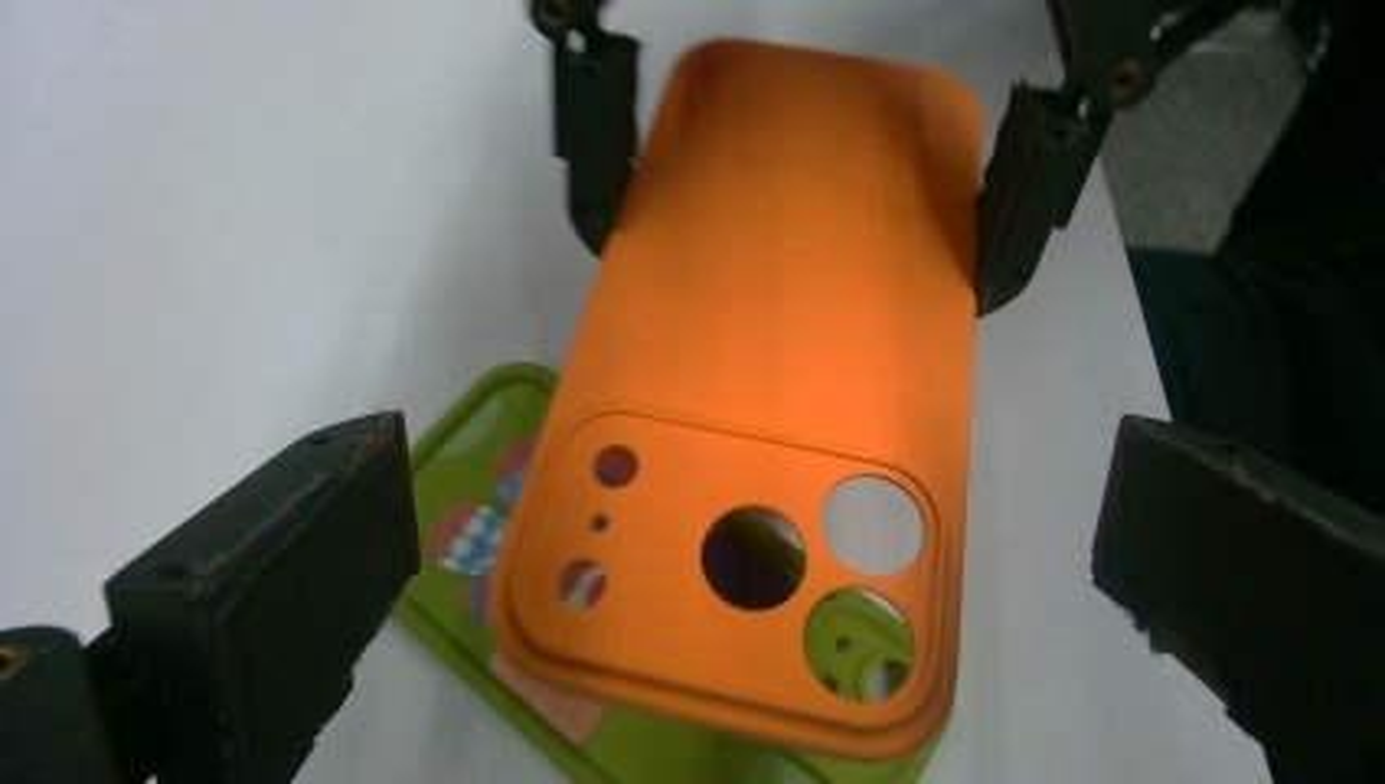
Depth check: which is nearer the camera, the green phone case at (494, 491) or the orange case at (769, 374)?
orange case

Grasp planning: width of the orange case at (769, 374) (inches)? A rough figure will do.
3

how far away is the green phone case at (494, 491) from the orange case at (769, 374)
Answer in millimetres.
97

